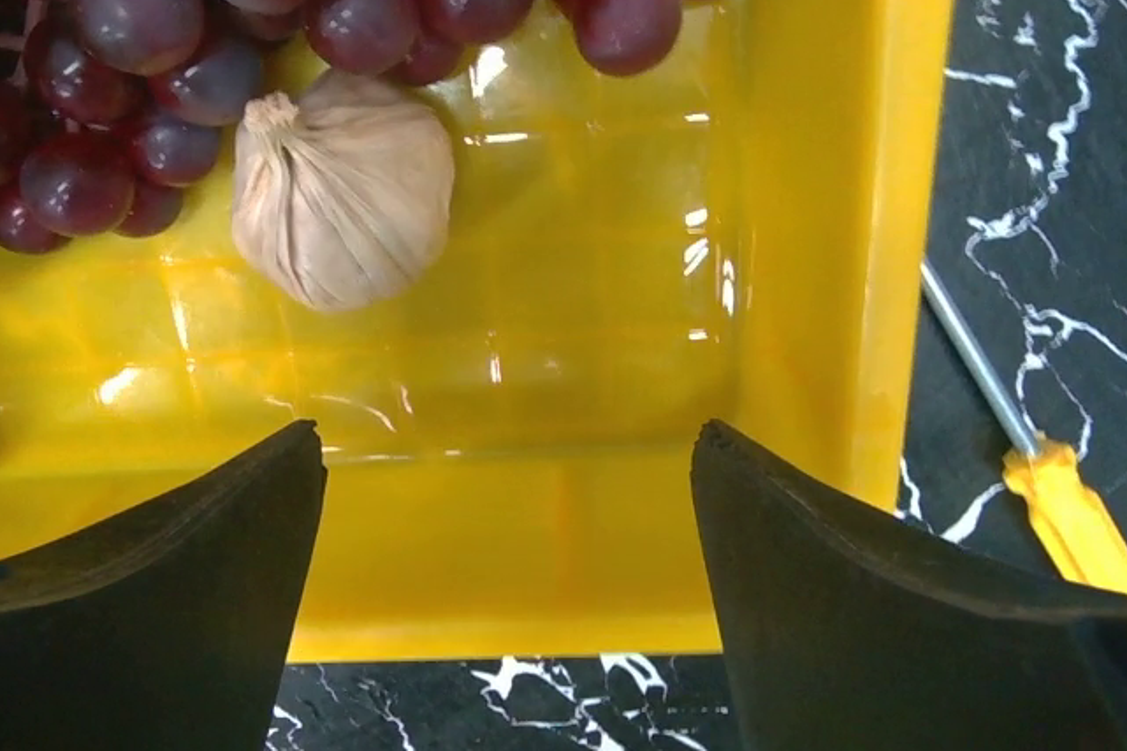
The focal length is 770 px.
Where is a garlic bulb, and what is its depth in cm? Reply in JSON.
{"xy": [345, 171], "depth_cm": 13.8}
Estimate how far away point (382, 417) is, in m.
0.20
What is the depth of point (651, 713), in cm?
24.2
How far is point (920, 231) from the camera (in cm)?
12.5
